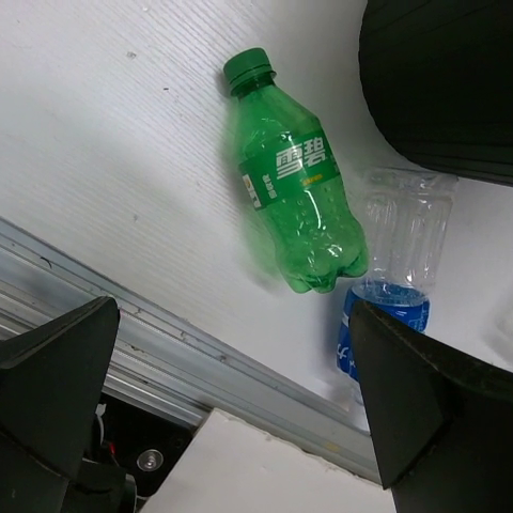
A stop to keep the blue-label bottle at (406, 307) from being shoved away by the gripper should go on which side of the blue-label bottle at (406, 307), right or left, in the camera's view?
right

Are both of these false from the camera's view: 'the blue-label bottle at (406, 307) is right of the gripper' and 'the gripper is left of the blue-label bottle at (406, 307)'?
no

